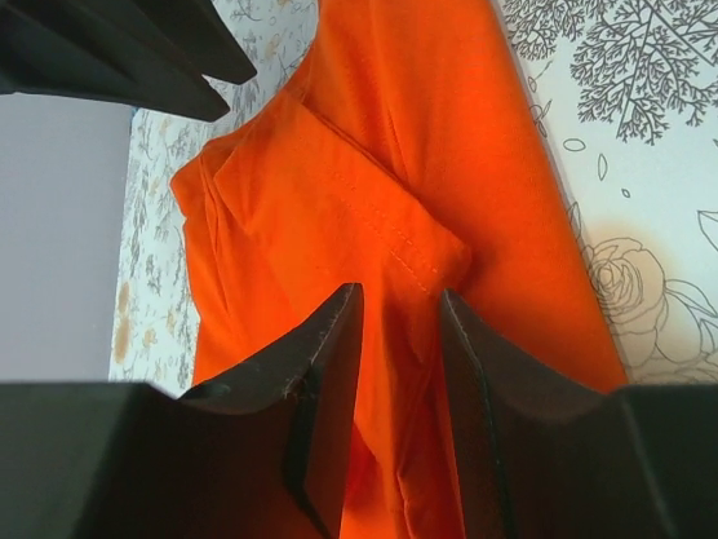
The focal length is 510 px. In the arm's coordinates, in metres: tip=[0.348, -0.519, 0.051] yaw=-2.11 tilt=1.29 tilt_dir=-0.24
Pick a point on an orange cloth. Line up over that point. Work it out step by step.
Orange cloth: at (394, 173)
Where the gripper would land: (422, 298)
Offset right in the image ~ -0.020 m
Offset up in the image ~ 0.049 m
Image right, in the arm's axes = (cos(yaw), sin(yaw)) = (cos(-2.11), sin(-2.11)) = (-0.513, -0.858)
Image up, in the arm's axes = (-sin(yaw), cos(yaw)) = (0.858, -0.513)
Move = offset right * image right + offset up * image up = -0.020 * (-0.513, -0.858) + 0.049 * (0.858, -0.513) = (0.052, -0.008) m
New position = tip + move = (0.348, -0.519) + (0.052, -0.008) = (0.400, -0.527) m
Length of the move = sqrt(0.052**2 + (-0.008)**2) = 0.053 m
Lined up before moving (within 0.02 m)? 0.053 >= 0.02, so no
